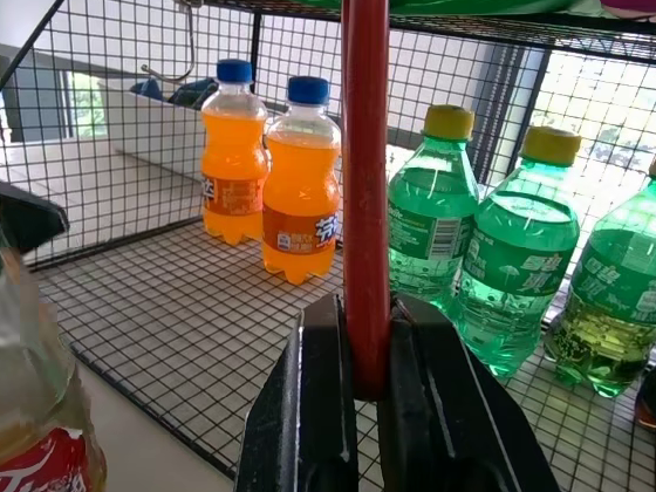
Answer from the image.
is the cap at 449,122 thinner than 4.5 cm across yes
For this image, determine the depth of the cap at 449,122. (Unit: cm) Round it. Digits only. 28
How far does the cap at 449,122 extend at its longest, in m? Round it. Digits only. 0.03
